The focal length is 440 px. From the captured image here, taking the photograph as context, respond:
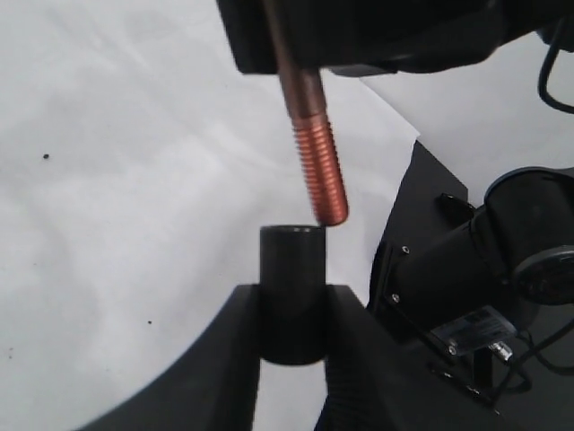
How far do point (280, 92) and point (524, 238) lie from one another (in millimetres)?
289

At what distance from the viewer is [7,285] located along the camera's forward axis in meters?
0.220

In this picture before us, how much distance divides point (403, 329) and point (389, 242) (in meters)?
0.090

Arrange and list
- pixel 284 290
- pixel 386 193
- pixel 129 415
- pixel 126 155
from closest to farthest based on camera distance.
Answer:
1. pixel 129 415
2. pixel 284 290
3. pixel 126 155
4. pixel 386 193

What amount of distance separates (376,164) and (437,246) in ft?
0.580

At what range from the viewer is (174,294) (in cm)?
27.1

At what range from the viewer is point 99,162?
294 millimetres

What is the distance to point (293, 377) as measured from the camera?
0.939 feet

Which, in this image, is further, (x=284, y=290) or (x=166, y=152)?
(x=166, y=152)

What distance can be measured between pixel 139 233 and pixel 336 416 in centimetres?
21.1

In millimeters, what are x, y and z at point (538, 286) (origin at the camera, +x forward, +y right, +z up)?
(301, 169, -61)

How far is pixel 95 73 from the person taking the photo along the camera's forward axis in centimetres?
33.9

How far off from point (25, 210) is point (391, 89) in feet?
1.774

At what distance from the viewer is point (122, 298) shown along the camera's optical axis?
0.250 metres

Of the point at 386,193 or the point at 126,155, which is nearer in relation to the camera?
the point at 126,155

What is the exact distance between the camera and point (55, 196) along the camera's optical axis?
10.32 inches

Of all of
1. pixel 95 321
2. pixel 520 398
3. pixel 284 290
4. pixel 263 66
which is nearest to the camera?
pixel 263 66

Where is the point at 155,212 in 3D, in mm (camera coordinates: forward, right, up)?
(298, -89, -11)

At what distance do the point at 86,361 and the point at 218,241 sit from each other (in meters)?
0.116

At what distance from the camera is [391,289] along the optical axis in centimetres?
37.9

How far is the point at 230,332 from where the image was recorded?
0.292 feet

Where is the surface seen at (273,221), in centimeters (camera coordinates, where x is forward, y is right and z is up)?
(36.1, -1.1, -2.0)

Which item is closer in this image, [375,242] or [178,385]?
[178,385]
